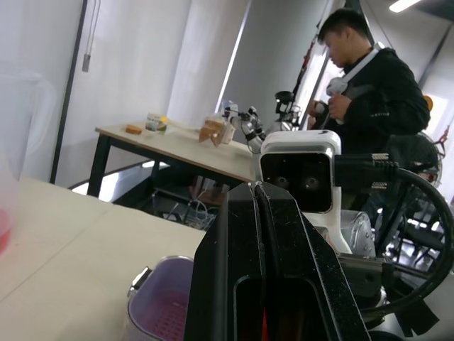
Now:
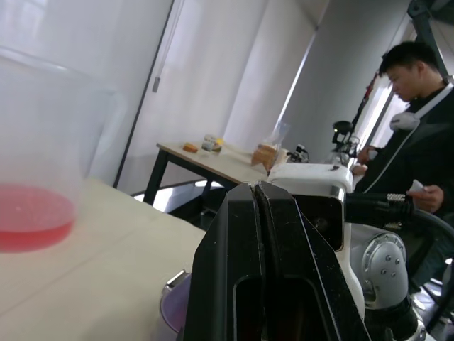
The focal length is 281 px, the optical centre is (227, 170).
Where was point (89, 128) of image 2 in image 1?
[13, 125]
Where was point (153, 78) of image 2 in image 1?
[81, 56]
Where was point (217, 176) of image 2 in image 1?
[165, 157]
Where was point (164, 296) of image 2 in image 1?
[131, 299]
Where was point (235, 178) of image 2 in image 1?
[184, 157]
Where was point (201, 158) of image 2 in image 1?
[146, 139]
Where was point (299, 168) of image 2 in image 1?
moved
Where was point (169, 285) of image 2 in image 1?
[134, 286]
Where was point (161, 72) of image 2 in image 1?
[90, 49]
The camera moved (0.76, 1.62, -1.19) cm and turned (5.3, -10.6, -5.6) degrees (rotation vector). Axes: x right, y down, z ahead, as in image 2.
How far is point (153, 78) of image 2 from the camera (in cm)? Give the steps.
Match in image 1: (81, 56)
Lens distortion: small
With the camera's turn undone = (81, 56) rotated by (-5.3, 10.6, 5.6) degrees = (154, 82)
Shift in y = 82 − 78 = 4 px, too small to triangulate
Depth by eye ≈ 129.9 cm
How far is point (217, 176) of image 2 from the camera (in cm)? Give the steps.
Match in image 1: (165, 157)
Lens distortion: small
With the camera's turn undone = (165, 157) rotated by (-5.3, 10.6, 5.6) degrees = (218, 180)
Shift in y = 180 − 176 = 4 px, too small to triangulate
Depth by eye ≈ 130.5 cm
